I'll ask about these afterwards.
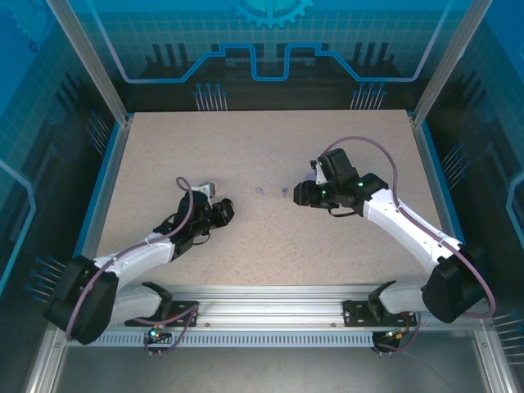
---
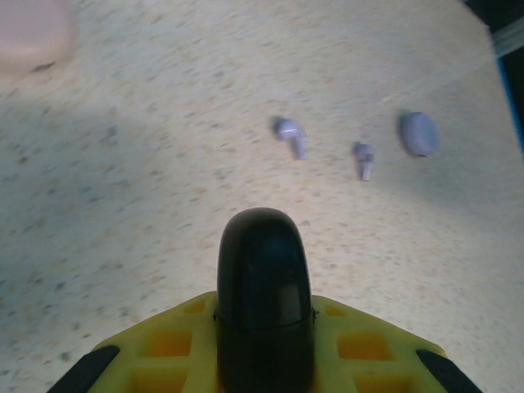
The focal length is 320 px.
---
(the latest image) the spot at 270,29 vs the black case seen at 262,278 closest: the black case seen at 262,278
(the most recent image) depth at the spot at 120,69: 6.9 in
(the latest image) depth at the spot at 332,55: 11.8 in
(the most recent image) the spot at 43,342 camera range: 5.0 in
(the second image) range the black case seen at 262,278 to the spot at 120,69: 6.3 in
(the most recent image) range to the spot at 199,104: 7.8 in
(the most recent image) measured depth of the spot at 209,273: 6.9 in
